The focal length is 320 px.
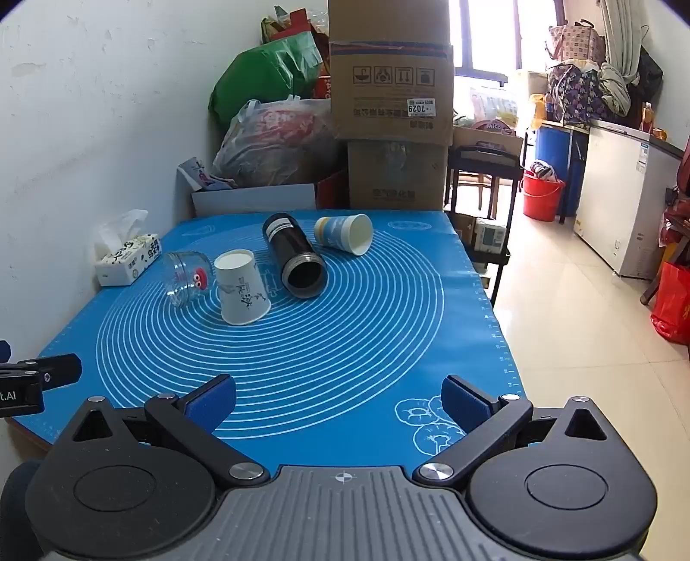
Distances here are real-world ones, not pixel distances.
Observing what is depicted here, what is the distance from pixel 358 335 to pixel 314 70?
0.987 metres

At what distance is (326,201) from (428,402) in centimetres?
61.5

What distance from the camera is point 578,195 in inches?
73.11

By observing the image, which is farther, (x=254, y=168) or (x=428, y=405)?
(x=254, y=168)

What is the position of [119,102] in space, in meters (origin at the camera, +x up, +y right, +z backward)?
(0.434, -0.487, -0.464)

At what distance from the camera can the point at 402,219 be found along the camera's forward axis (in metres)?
0.681

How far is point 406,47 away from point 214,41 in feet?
2.329

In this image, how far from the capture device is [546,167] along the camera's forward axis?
1.798m

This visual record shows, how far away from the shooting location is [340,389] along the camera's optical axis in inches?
12.02

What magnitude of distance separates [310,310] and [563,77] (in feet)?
7.708

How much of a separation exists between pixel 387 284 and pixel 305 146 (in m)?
0.505

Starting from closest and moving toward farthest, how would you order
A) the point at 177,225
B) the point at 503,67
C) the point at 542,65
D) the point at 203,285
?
the point at 203,285 → the point at 177,225 → the point at 542,65 → the point at 503,67

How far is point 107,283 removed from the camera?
1.636ft

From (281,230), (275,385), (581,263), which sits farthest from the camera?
(581,263)

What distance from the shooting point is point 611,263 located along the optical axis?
1.378 m

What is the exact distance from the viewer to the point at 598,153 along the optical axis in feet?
4.587

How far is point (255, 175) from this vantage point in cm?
76.2

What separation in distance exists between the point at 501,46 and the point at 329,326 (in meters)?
3.374

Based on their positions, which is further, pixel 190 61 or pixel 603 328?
pixel 603 328

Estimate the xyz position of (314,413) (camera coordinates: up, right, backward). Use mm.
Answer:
(-101, -28, -284)

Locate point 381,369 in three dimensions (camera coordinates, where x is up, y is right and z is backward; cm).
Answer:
(-6.8, 3.8, -32.5)

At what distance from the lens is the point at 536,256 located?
5.076 feet

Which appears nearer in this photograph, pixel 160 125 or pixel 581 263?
pixel 160 125
